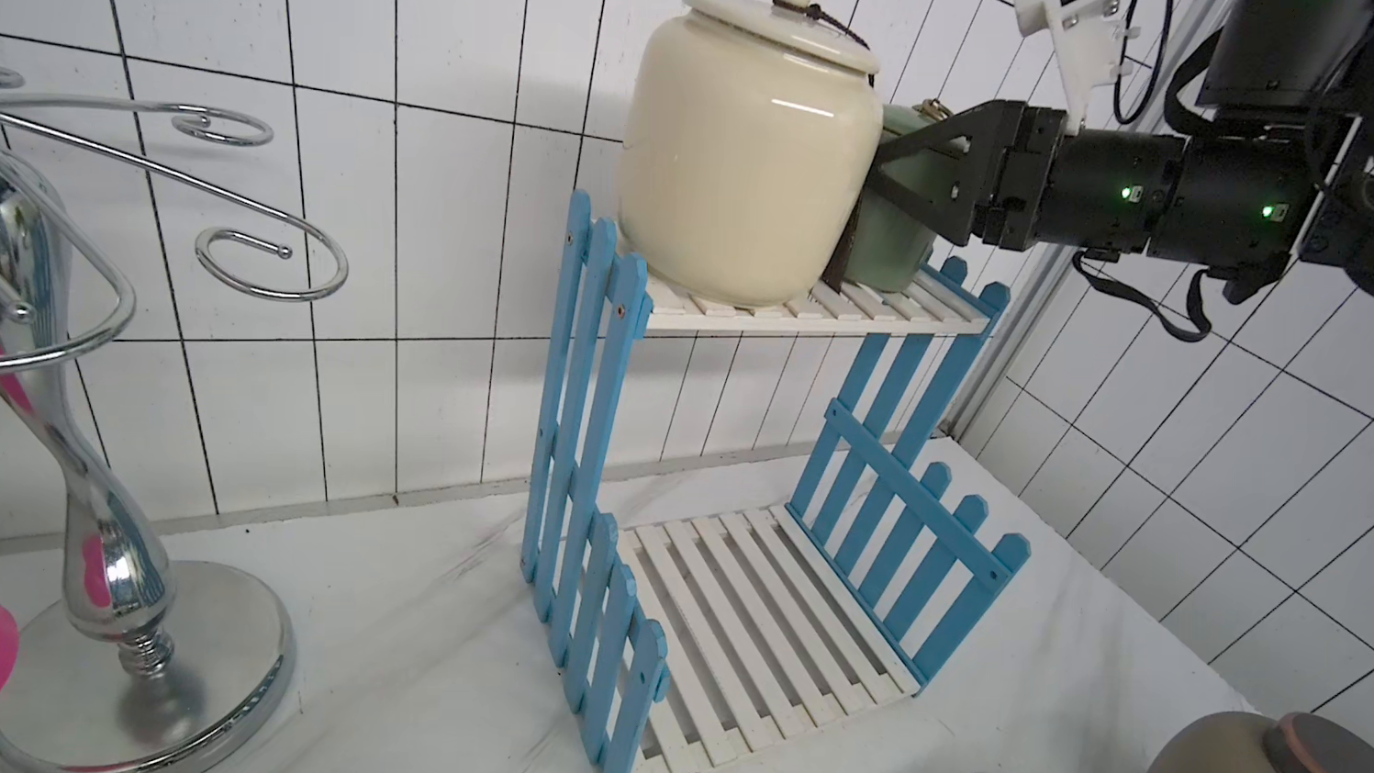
**Question:** Before I pick it up, is the jar near column 756, row 109 wider than 5.8 centimetres?
**Answer:** yes

**Question:** I want to know how far the jar near column 756, row 109 is from the camera. Round it.
**Answer:** roughly 26 centimetres

